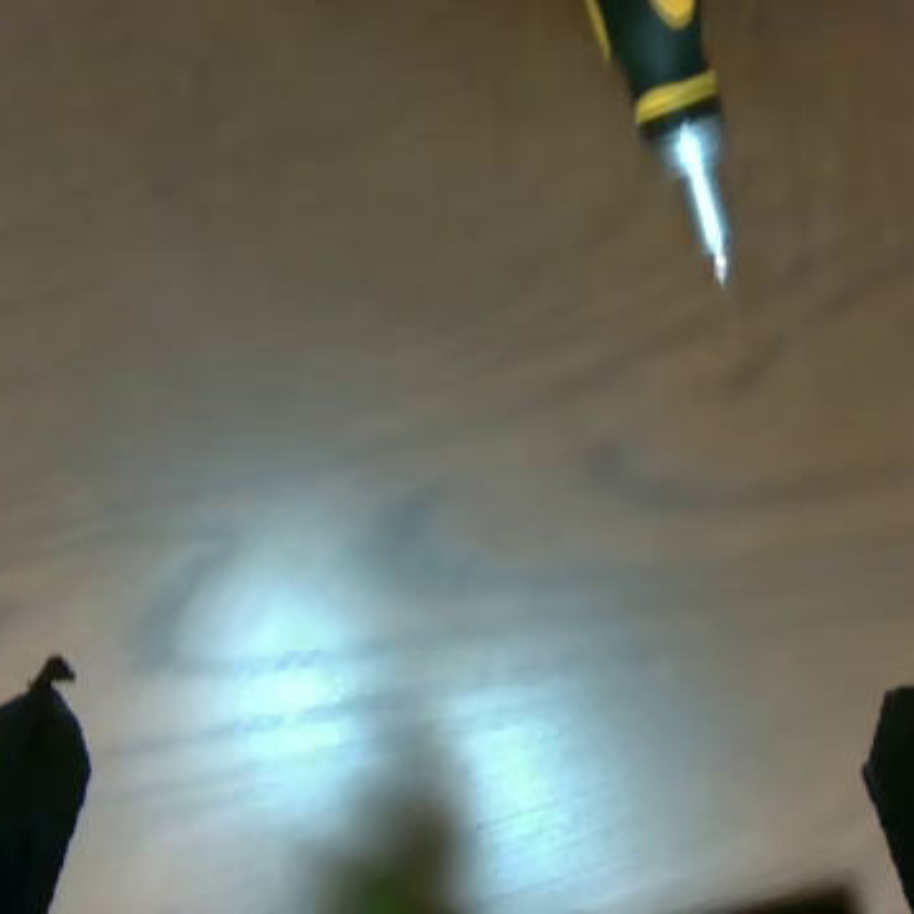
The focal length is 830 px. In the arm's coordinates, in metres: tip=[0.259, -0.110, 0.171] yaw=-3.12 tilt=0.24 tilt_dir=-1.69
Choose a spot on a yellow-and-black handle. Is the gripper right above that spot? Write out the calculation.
Yellow-and-black handle: pixel (656, 49)
Going straight down, the gripper lands at: (453, 453)
Gap right in the picture ~ 0.056 m
Gap up in the picture ~ 0.120 m
Picture right, in the arm's axes = (cos(yaw), sin(yaw)) = (cos(-3.12), sin(-3.12)) = (-1.000, -0.022)
Picture up, in the arm's axes = (-sin(yaw), cos(yaw)) = (0.022, -1.000)
Move = gap right * picture right + gap up * picture up = 0.056 * (-1.000, -0.022) + 0.120 * (0.022, -1.000) = (-0.053, -0.121) m
New position = tip + move = (0.259, -0.110) + (-0.053, -0.121) = (0.206, -0.231) m
Length of the move = sqrt((-0.053)**2 + (-0.121)**2) = 0.132 m
Lined up (within 0.02 m)? 0.132 >= 0.02, so no
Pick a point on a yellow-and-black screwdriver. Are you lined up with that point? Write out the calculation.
Yellow-and-black screwdriver: pixel (676, 135)
Going straight down, the gripper lands at: (453, 453)
Gap right in the picture ~ 0.064 m
Gap up in the picture ~ 0.098 m
Picture right, in the arm's axes = (cos(yaw), sin(yaw)) = (cos(-3.12), sin(-3.12)) = (-1.000, -0.022)
Picture up, in the arm's axes = (-sin(yaw), cos(yaw)) = (0.022, -1.000)
Move = gap right * picture right + gap up * picture up = 0.064 * (-1.000, -0.022) + 0.098 * (0.022, -1.000) = (-0.062, -0.099) m
New position = tip + move = (0.259, -0.110) + (-0.062, -0.099) = (0.197, -0.209) m
Length of the move = sqrt((-0.062)**2 + (-0.099)**2) = 0.117 m
Lined up (within 0.02 m)? 0.117 >= 0.02, so no
